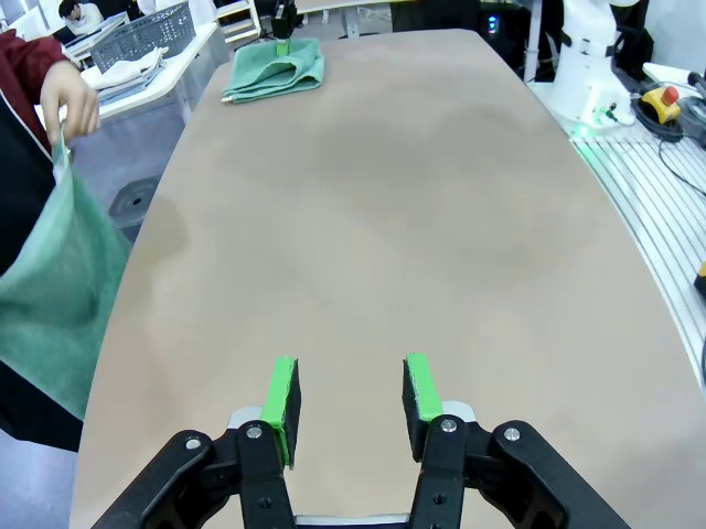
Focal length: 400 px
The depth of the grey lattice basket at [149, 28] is 34.4 inches.
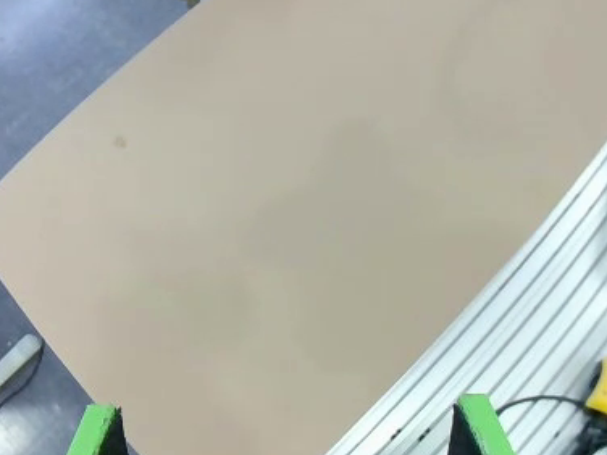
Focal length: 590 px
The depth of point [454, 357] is 32.0 inches.
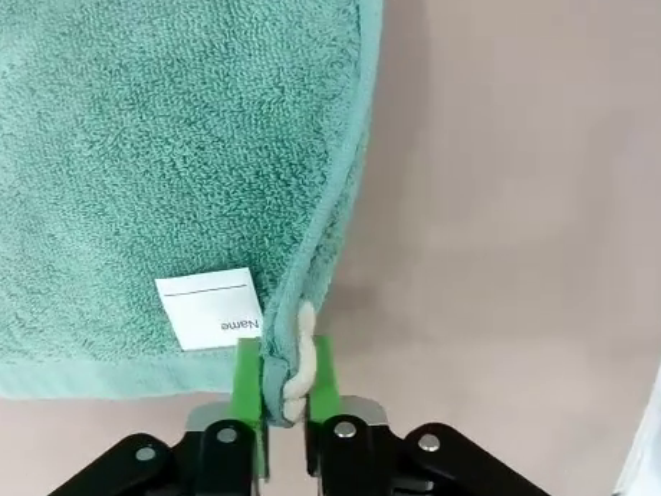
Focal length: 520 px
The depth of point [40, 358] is 6.4 inches.
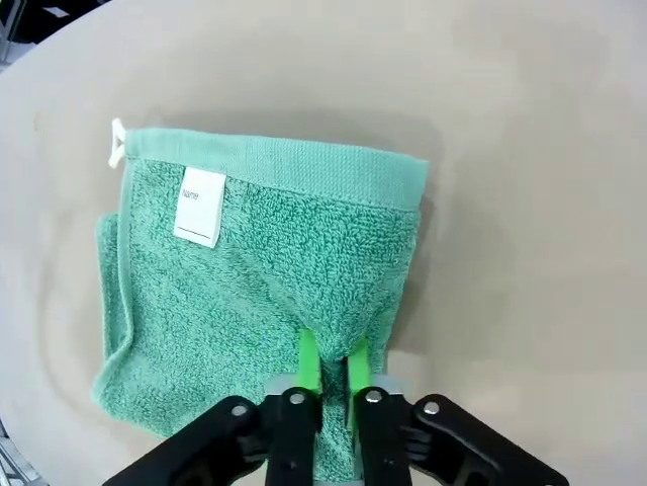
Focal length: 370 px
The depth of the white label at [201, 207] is 5.7 inches.
